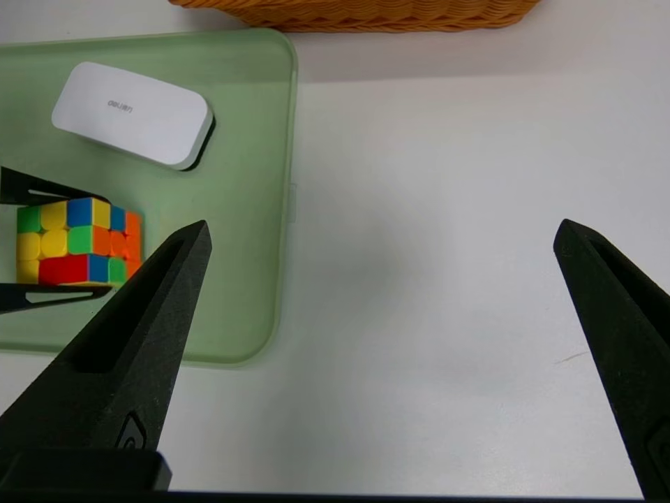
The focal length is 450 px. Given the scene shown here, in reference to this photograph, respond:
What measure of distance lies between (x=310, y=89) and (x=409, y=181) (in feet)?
0.370

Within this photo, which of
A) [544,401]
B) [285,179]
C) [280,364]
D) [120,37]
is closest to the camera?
[544,401]

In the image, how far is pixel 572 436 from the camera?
0.281m

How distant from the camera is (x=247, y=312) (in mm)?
333

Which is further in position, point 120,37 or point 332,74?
point 120,37

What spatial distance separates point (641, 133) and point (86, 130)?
41.1 cm

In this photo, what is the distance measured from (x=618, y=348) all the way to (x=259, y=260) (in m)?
0.277

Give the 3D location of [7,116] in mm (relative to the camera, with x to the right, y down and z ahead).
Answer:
(-294, -121, 408)

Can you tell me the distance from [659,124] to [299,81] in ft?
0.874

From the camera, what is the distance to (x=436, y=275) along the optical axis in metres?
0.317

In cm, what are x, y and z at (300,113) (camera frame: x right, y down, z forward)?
(-2.7, -11.0, 36.1)

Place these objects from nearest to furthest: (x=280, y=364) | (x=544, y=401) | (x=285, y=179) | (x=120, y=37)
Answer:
(x=544, y=401)
(x=280, y=364)
(x=285, y=179)
(x=120, y=37)

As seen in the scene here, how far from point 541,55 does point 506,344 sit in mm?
217

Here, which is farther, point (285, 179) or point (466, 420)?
point (285, 179)

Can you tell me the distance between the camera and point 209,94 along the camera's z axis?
0.376m

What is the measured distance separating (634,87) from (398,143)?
17.3cm

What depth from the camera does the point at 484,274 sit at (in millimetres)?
311

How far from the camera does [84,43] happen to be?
1.312ft

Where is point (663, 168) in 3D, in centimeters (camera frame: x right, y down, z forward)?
(22.6, -5.7, 30.5)

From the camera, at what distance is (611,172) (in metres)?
0.311

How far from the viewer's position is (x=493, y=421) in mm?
291

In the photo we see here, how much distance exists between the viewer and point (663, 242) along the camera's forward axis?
29.6 centimetres
